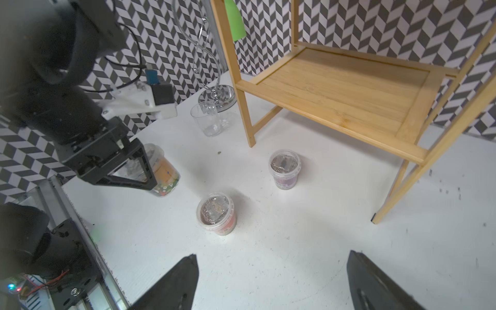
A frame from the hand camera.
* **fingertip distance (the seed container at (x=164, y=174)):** 27.4 centimeters.
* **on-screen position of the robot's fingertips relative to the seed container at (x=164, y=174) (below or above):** Below.
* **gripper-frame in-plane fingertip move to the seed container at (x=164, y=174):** Left 16.8 centimeters, down 7.3 centimeters.
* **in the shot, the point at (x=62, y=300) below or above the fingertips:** Below.
